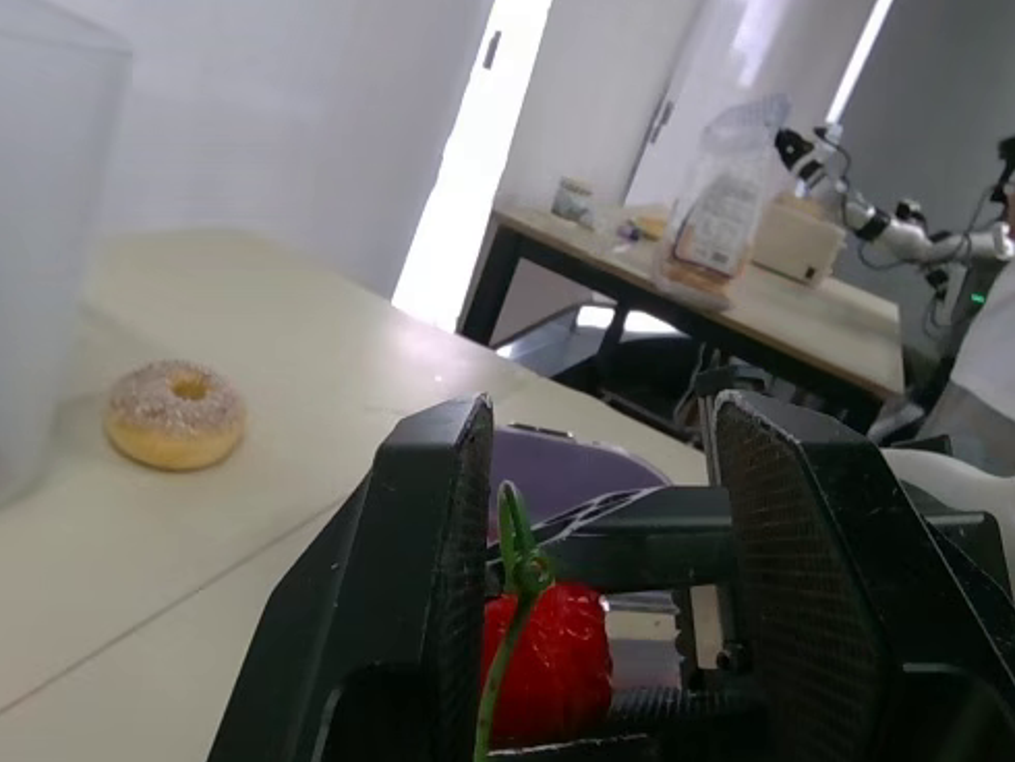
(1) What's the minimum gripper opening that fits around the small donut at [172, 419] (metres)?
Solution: 0.074 metres
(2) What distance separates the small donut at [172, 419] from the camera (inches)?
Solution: 17.8 inches
